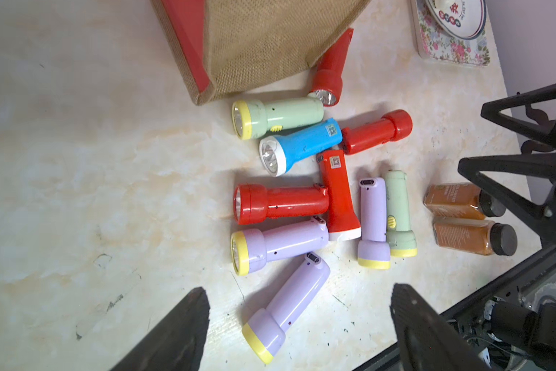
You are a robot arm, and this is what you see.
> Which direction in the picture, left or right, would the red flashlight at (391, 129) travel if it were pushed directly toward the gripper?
left
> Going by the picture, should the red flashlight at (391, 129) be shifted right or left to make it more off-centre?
right
